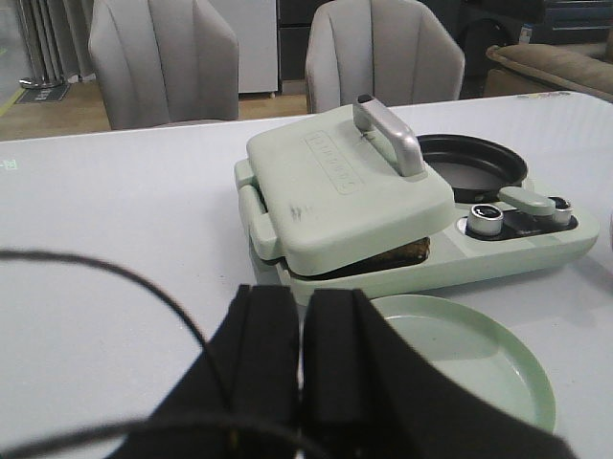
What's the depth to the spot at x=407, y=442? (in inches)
Approx. 2.4 in.
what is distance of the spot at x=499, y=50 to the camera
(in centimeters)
Approx. 181.7 cm.
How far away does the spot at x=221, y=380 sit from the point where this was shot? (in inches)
Approx. 3.1 in.
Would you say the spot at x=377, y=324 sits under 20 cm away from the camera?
Yes.
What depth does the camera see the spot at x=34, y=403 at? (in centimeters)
Approx. 37.8 cm.
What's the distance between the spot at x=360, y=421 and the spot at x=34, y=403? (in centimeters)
Approx. 39.7 cm.
